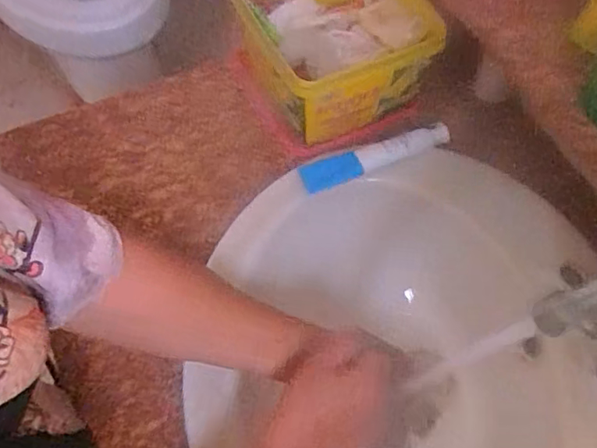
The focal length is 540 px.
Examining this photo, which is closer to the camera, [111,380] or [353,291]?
[111,380]

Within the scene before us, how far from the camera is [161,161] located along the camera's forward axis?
2.087 ft

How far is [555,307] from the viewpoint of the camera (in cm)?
30.7

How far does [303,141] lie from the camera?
2.104ft

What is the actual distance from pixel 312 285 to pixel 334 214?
0.277ft

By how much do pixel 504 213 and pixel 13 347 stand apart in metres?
0.50

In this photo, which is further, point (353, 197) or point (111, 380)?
point (353, 197)

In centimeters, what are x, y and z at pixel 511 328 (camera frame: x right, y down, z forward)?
(13.8, 6.8, 34.2)

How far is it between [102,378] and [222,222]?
0.19m

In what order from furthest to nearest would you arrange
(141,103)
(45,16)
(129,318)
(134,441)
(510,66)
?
(45,16), (141,103), (510,66), (134,441), (129,318)

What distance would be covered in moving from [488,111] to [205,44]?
1277 mm

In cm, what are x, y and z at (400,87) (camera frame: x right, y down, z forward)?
(12.1, -16.2, 62.1)

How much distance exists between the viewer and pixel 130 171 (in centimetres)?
62.8

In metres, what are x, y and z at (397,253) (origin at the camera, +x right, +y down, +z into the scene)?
(0.116, 0.034, 0.620)

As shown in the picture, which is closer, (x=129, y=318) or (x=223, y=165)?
(x=129, y=318)

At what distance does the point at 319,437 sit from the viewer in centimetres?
40.9

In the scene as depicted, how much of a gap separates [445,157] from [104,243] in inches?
15.44

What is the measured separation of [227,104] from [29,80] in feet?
3.43

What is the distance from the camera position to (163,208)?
23.67 inches

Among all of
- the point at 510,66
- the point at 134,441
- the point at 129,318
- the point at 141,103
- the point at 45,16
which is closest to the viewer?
the point at 129,318

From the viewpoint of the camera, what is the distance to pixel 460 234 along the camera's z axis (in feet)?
2.00

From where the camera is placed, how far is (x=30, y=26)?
1137 millimetres

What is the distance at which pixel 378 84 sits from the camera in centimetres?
57.4
